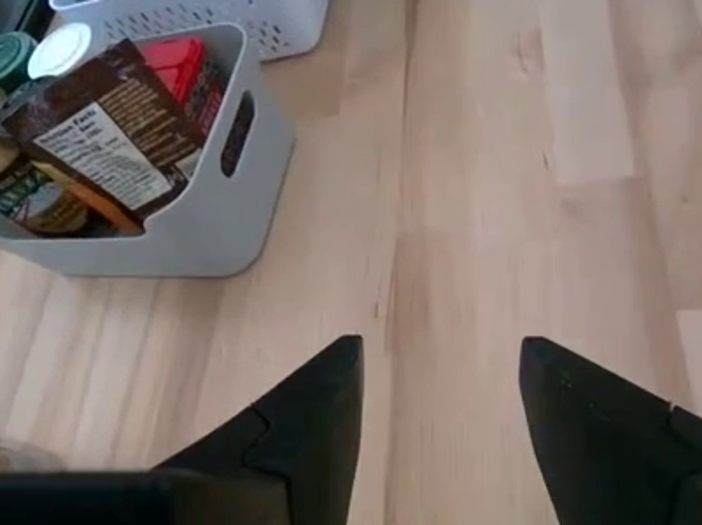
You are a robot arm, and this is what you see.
What's the z-distance of the brown packet @ (105, 132) from the camera?
1) 17.6 cm
2) 30.2 cm
2
What's the approach distance from the fingertips to the grey bin @ (203, 237)?
1) 4.7 cm
2) 20.1 cm
3) 9.8 cm
4) 2.3 cm
2
My fingers vs the brown packet @ (105, 132): how far apart, left to right?
1) right 16.5 cm
2) left 16.5 cm
2
Operator check: the grey bin @ (203, 237) left or right of TCP?
1) right
2) left
2
